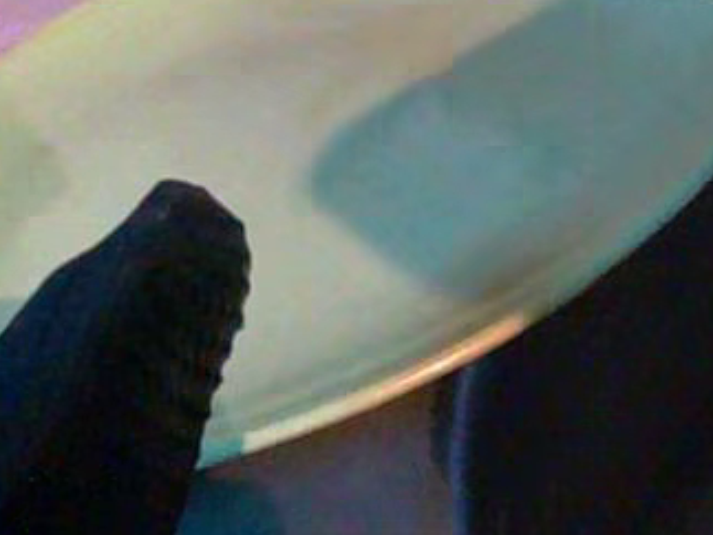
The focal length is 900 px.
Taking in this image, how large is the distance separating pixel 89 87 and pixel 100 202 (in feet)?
0.215

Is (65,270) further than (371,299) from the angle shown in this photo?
No

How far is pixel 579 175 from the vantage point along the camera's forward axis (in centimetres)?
16.4

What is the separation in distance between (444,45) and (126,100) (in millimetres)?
94

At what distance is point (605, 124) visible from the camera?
17.2 centimetres

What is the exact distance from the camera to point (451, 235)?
16.7cm

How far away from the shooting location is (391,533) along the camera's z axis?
14.2cm

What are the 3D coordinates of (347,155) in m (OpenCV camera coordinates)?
(-0.002, -0.025, 0.199)

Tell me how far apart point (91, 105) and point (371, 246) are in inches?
4.82

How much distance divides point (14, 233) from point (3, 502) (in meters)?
0.162

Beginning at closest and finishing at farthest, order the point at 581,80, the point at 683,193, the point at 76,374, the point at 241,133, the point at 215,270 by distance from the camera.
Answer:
the point at 76,374 → the point at 215,270 → the point at 683,193 → the point at 581,80 → the point at 241,133

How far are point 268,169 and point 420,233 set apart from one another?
5.0 cm

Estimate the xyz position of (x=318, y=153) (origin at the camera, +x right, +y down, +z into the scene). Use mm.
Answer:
(-9, -26, 203)

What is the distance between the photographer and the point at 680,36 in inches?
7.02

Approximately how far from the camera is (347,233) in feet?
0.580

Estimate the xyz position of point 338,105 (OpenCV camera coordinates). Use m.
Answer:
(-0.004, -0.040, 0.217)

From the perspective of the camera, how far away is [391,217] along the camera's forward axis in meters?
0.176

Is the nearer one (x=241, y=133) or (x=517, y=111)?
(x=517, y=111)

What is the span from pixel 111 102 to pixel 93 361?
0.198m

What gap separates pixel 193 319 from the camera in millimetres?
90

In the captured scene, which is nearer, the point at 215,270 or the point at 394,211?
the point at 215,270

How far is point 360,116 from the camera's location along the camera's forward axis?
21.0cm

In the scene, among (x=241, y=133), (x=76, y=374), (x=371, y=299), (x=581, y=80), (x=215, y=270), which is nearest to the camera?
(x=76, y=374)
